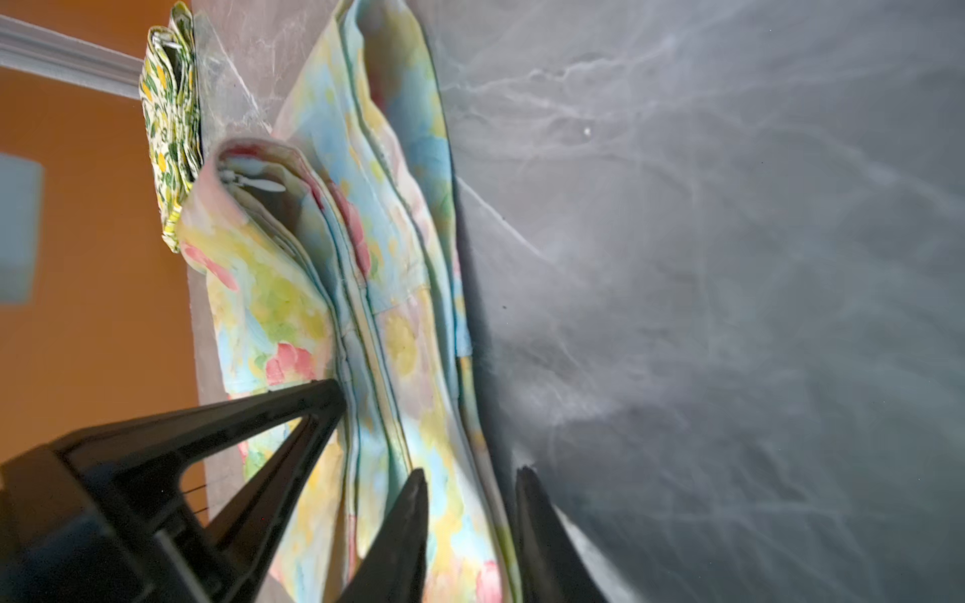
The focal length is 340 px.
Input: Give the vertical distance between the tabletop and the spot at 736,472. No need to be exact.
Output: 0 in.
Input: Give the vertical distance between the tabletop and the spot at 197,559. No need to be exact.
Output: 3 in.
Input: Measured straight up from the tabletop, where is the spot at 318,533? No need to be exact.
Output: 1 in.
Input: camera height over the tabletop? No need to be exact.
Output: 3 in.
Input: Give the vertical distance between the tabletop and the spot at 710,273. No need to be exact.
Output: 0 in.
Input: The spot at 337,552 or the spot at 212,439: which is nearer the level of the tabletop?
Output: The spot at 337,552.
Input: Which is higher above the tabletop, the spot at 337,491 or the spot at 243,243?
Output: The spot at 243,243.
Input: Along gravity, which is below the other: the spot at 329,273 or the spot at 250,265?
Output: The spot at 329,273.
